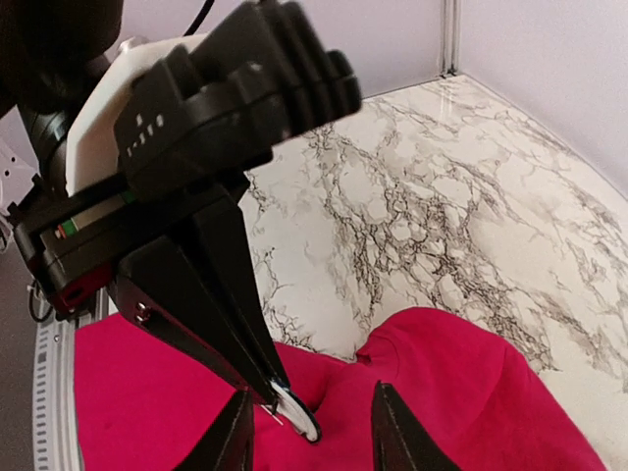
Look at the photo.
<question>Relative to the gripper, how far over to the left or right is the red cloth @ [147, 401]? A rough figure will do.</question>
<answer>Left 16 centimetres.</answer>
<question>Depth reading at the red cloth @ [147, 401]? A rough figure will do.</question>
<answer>28 centimetres.</answer>
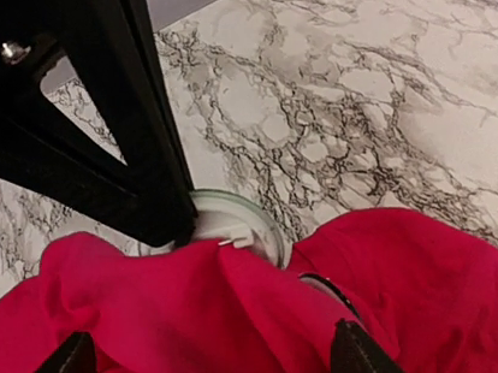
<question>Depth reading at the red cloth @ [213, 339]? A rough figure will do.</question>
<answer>11 centimetres.</answer>
